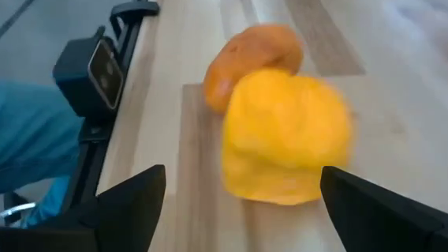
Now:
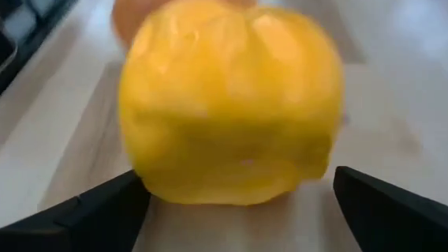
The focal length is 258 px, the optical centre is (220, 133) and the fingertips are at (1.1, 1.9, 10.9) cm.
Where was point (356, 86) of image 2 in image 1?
[358, 91]
